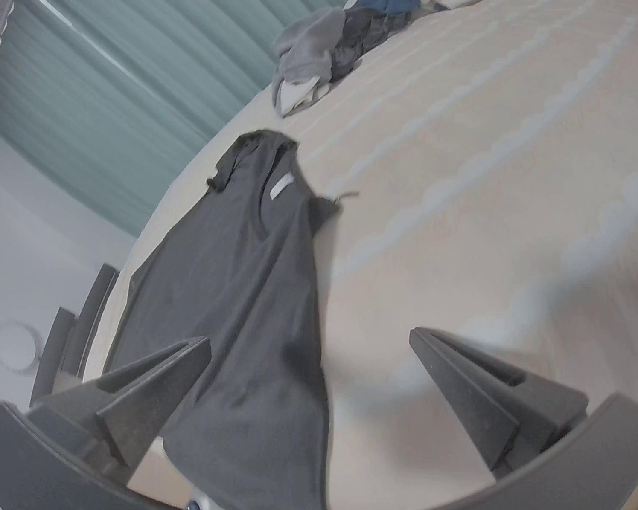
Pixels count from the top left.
[request] depth of the surface at [286, 143]
Tell me briefly.
[reply] Roughly 278 mm from the viewpoint.
[request] Guess how far the surface at [245, 118] is from the lens. Answer in a sentence.
[reply] It's 701 mm away.
[request] The surface at [335, 56] is how far from the camera? Answer in a sentence.
[reply] It's roughly 292 mm from the lens.
[request] Camera-to-surface at [232, 207] range? Tell me briefly.
[reply] Close to 292 mm.
[request] I'm trying to figure out how much farther back the surface at [141, 340] is than the surface at [292, 390]. Any idea? Tell me briefly.
[reply] 173 mm behind.
[request] What's the depth to the surface at [364, 178]? Answer in a sentence.
[reply] I'd estimate 167 mm.
